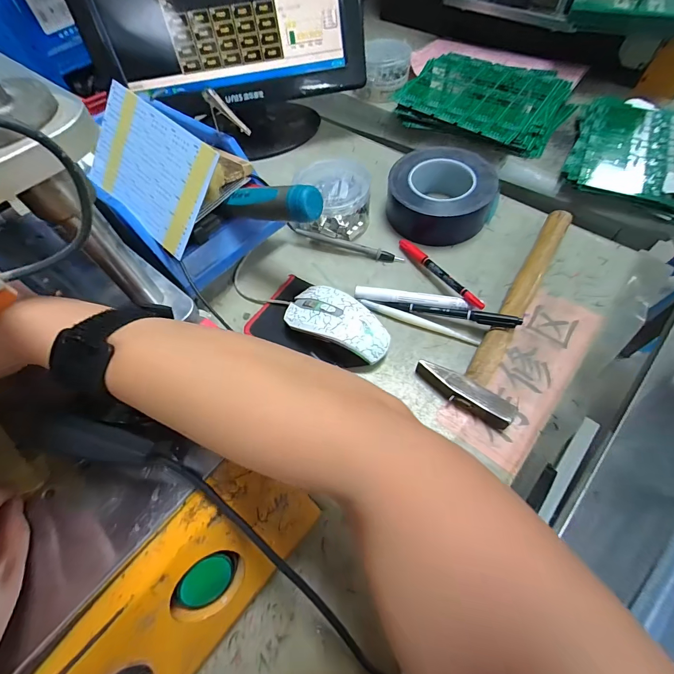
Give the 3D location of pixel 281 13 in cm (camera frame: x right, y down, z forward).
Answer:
(-7.2, -42.3, 45.9)

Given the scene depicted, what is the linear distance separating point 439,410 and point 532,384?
0.322 ft

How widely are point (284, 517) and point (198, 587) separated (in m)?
0.069

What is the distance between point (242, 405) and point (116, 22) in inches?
21.73

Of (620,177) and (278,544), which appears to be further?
(620,177)

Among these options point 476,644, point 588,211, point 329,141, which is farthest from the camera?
point 329,141

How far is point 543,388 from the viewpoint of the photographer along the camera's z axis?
0.346 metres

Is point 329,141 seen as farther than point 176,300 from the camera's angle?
Yes

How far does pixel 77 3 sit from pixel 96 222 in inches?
15.60

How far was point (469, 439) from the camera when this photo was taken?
1.070ft

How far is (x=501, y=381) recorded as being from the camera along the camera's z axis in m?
0.354

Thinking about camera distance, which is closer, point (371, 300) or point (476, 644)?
point (476, 644)

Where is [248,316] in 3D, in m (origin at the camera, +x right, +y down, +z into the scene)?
(-0.103, -0.024, 0.410)

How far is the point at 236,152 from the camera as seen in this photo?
398 millimetres

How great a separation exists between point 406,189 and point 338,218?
0.301 ft

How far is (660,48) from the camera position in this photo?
21.99 inches

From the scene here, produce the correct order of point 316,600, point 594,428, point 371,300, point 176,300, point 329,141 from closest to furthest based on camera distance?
1. point 316,600
2. point 176,300
3. point 371,300
4. point 594,428
5. point 329,141

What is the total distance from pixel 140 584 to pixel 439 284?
0.377 metres

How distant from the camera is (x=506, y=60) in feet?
2.127

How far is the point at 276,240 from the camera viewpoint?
1.528ft

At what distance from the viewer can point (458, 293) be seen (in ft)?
1.283

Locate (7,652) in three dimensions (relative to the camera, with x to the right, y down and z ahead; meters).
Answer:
(-0.188, 0.180, 0.200)

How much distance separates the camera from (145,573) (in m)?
0.211
